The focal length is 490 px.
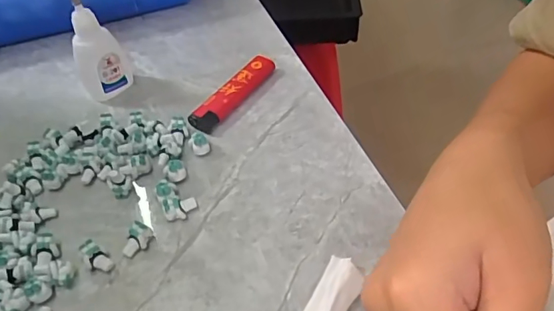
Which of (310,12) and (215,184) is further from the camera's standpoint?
(310,12)

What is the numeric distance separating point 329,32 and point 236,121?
0.473 metres

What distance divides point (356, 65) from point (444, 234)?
183.5cm

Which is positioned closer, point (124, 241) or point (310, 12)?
point (124, 241)

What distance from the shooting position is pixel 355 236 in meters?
0.268

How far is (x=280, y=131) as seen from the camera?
32.6 centimetres

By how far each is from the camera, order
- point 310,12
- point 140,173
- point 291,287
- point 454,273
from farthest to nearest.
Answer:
point 310,12 > point 140,173 > point 291,287 > point 454,273

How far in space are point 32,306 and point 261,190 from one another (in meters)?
0.137

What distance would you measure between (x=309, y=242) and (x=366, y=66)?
1793mm

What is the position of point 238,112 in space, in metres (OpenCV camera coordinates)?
(-0.027, -0.030, 0.340)

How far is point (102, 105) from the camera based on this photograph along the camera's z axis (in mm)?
356

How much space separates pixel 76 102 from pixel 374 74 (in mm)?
1761

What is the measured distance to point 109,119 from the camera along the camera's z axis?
1.080 feet

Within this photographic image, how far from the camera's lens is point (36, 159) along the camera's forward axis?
319 millimetres

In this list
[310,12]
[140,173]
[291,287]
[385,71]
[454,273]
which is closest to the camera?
[454,273]

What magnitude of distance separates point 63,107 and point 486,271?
31.2 centimetres

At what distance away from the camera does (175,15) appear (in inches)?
17.10

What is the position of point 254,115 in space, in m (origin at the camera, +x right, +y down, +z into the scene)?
(-0.016, -0.028, 0.338)

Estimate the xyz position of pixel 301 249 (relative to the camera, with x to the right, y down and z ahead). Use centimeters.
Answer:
(1.3, 5.1, 26.6)

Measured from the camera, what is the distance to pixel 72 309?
0.252 meters

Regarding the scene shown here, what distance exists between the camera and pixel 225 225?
0.280 m

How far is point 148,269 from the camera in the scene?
0.263 meters
